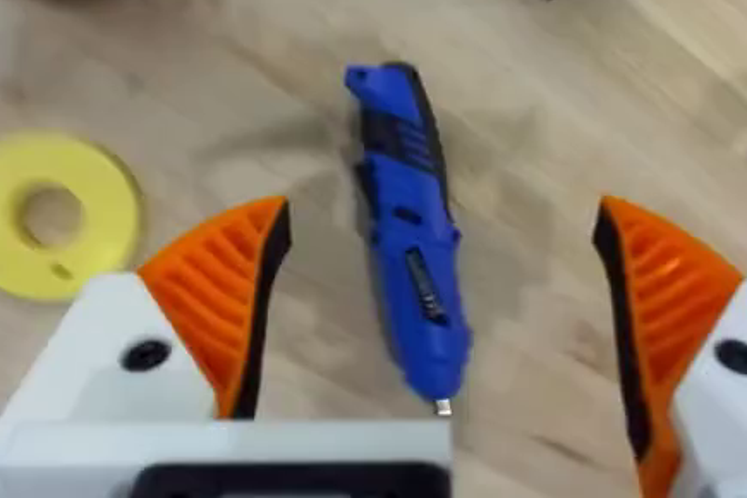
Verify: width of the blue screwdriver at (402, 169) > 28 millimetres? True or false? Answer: True.
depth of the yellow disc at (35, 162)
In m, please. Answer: 0.335
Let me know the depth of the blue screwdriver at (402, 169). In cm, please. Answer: 36.1
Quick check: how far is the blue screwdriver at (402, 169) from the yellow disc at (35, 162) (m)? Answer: 0.197
